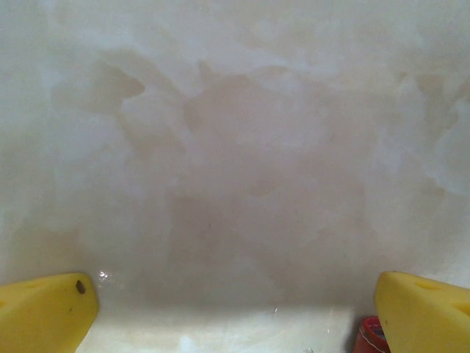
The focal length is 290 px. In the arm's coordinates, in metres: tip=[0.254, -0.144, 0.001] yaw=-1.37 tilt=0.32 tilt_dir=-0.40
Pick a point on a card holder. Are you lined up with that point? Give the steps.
Card holder: at (371, 334)
Spot straight below the gripper: (232, 284)
Error right in the picture ≈ 0.044 m
Error up in the picture ≈ -0.015 m
Picture right, in the arm's axes = (cos(yaw), sin(yaw)) = (cos(-1.37), sin(-1.37)) = (0.199, -0.980)
Picture up, in the arm's axes = (-sin(yaw), cos(yaw)) = (0.980, 0.199)
Move = error right × picture right + error up × picture up = 0.044 × (0.199, -0.980) + (-0.015) × (0.980, 0.199) = (-0.006, -0.046) m
Goal = tip + move = (0.254, -0.144) + (-0.006, -0.046) = (0.248, -0.190) m
Distance to move = √((-0.006)² + (-0.046)²) = 0.046 m
Lined up (within 0.02 m)? 0.046 ≥ 0.02, so no
